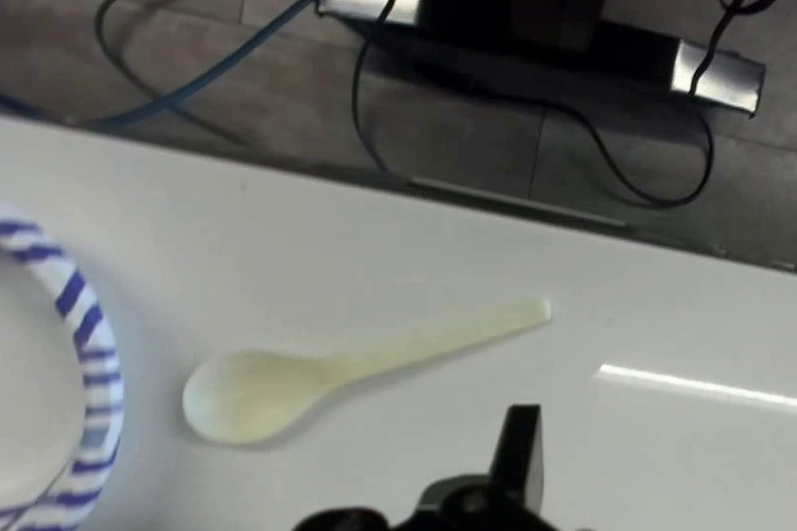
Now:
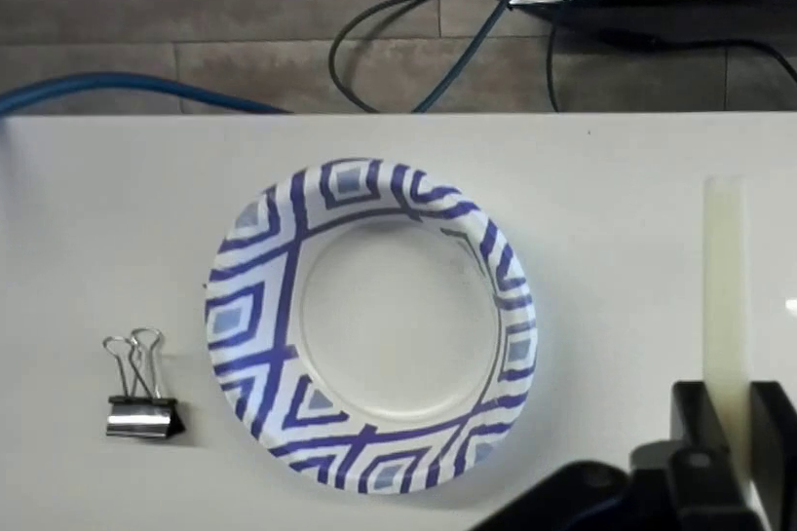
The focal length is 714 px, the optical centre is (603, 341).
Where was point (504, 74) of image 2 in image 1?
[307, 81]
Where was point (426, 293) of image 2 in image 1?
[3, 343]
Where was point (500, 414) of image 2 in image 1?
[57, 514]
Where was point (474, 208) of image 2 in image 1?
[55, 254]
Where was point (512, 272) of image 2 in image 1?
[97, 340]
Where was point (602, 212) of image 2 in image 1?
[251, 283]
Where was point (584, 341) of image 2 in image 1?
[208, 427]
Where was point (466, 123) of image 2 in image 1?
[91, 148]
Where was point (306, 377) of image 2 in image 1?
out of view
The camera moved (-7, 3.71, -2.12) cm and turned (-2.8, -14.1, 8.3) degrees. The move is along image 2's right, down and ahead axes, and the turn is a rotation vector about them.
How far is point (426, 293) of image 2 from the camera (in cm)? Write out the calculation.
Same point in image 1: (3, 343)
Lens distortion: small
With the camera's turn undone = (3, 343) rotated by (2.8, 14.1, -8.3) degrees = (259, 373)
Shift in x = 259 - 426 = -167 px
Pixels from centre = 259 - 603 = -344 px
Depth = (focal length × move right - pixels from centre × move ahead) / shift = (714 × (-7) - (-344) × (-2.12)) / (-167) = (-4998 - 729.28) / (-167) = -5727.28 / (-167) = 34.3 cm
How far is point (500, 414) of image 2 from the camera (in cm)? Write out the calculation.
Same point in image 1: (57, 514)
Lens distortion: small
With the camera's turn undone = (57, 514) rotated by (2.8, 14.1, -8.3) degrees = (322, 512)
Shift in x = 322 - 500 = -178 px
Pixels from centre = 322 - 603 = -281 px
Depth = (focal length × move right - pixels from centre × move ahead) / shift = (714 × (-7) - (-281) × (-2.12)) / (-178) = (-4998 - 595.72) / (-178) = -5593.72 / (-178) = 31.4 cm
